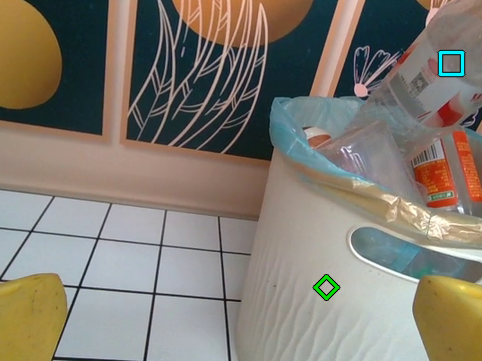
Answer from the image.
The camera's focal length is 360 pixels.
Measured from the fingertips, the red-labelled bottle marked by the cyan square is 8.7 inches away.
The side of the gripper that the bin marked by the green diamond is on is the right.
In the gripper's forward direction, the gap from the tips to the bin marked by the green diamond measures 5.5 inches.
